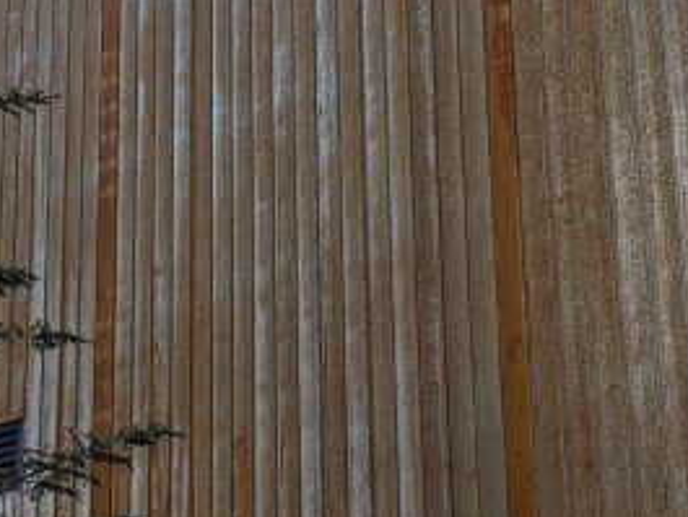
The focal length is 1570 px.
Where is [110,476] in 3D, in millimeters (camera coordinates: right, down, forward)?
(-1132, 1057, 7609)

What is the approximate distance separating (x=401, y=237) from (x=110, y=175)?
207 cm

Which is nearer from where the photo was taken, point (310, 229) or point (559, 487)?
point (559, 487)

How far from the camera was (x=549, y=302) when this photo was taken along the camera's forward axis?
5909mm

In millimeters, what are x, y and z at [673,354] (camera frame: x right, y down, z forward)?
(1149, 335, 5471)

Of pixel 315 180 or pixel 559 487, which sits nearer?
pixel 559 487

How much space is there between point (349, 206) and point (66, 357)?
2.03 meters

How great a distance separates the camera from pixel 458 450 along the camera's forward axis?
611 cm

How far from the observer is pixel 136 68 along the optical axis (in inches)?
315

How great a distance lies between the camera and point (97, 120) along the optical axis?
321 inches

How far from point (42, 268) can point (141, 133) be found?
0.95 meters

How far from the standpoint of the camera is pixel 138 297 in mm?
7688

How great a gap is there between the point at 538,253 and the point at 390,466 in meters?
1.08

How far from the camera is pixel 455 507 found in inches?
239

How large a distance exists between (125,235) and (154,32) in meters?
1.04

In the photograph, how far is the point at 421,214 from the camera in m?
6.48

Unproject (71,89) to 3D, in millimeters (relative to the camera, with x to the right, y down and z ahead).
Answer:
(-1450, -898, 8354)

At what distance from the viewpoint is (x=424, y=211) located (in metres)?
6.47

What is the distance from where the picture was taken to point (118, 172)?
26.1 feet

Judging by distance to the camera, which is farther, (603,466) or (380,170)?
(380,170)

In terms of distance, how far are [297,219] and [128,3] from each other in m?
1.86
